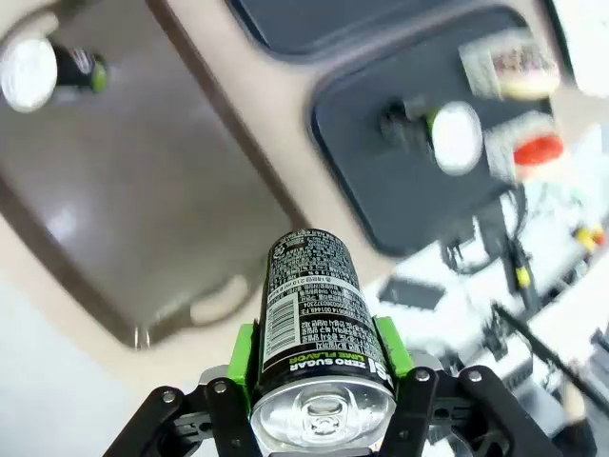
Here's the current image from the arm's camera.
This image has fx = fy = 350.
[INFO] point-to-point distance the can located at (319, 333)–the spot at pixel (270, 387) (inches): 1.0
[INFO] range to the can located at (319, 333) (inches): 4.5
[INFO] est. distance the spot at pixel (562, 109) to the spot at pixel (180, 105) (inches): 21.2
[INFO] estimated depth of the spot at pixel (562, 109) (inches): 16.0
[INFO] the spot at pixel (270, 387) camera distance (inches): 4.0
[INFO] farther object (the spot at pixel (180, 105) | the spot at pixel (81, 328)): spot at pixel (81, 328)
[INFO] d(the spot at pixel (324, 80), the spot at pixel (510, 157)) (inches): 9.5
